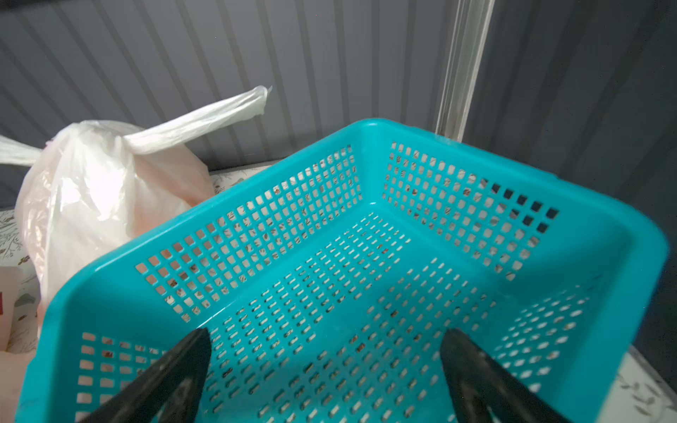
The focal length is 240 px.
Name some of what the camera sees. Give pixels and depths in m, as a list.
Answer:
- basket [257,226]: 0.251 m

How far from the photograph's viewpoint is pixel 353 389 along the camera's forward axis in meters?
0.193

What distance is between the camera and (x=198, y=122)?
0.840 ft

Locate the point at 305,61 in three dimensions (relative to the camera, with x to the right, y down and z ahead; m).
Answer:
(-0.037, -0.224, 0.391)

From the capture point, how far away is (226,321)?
248mm

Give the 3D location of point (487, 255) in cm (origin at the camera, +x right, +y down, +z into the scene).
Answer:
(15.8, 4.4, 23.4)

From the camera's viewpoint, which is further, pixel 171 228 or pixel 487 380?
pixel 171 228

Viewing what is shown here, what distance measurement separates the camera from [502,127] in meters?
0.364

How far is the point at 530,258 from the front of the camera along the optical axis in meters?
0.207

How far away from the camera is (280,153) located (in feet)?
1.609

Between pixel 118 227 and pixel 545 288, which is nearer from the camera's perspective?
pixel 545 288

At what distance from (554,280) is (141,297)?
0.350 metres

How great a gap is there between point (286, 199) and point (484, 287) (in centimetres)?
21.8

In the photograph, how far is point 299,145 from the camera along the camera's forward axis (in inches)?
19.03

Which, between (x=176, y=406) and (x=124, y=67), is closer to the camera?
(x=176, y=406)

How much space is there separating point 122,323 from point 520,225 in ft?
1.124

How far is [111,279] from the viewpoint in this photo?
7.56 inches

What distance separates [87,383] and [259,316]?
0.409ft
